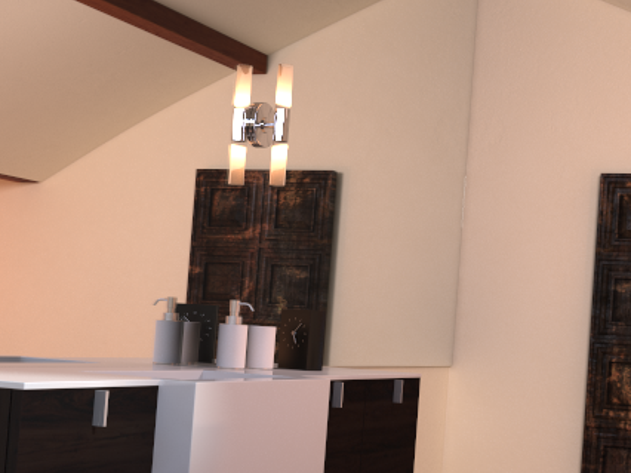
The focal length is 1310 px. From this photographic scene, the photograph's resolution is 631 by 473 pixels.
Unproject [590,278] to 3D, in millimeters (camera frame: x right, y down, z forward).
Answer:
(1057, 159, 4996)

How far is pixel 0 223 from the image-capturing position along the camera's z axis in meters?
2.64

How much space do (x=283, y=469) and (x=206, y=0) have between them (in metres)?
1.23

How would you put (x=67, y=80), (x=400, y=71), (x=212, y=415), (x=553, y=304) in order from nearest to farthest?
1. (x=212, y=415)
2. (x=67, y=80)
3. (x=400, y=71)
4. (x=553, y=304)

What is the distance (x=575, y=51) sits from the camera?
5.13 meters

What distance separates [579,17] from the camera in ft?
16.9

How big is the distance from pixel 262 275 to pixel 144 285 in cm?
61

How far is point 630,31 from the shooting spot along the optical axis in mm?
5050

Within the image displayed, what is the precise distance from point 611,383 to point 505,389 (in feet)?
1.42

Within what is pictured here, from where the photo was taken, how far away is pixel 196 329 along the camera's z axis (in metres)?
3.34

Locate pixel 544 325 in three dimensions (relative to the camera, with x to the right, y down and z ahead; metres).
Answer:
(0.89, 0.35, 5.05)

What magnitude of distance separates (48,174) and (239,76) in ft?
2.86

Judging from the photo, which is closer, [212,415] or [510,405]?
[212,415]

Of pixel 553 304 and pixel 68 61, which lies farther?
pixel 553 304

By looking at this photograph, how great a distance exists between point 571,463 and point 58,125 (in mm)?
2860

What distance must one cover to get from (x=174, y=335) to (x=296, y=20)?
108 centimetres

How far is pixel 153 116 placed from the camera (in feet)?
10.3

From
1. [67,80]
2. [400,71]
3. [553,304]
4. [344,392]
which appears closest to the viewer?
[67,80]

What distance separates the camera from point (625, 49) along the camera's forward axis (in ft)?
16.6

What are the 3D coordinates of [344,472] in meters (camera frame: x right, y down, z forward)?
(0.07, 0.60, 3.33)

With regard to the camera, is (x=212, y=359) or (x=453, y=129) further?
(x=453, y=129)

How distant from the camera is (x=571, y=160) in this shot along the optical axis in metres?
5.08

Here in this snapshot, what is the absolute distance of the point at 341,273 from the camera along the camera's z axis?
13.6 ft
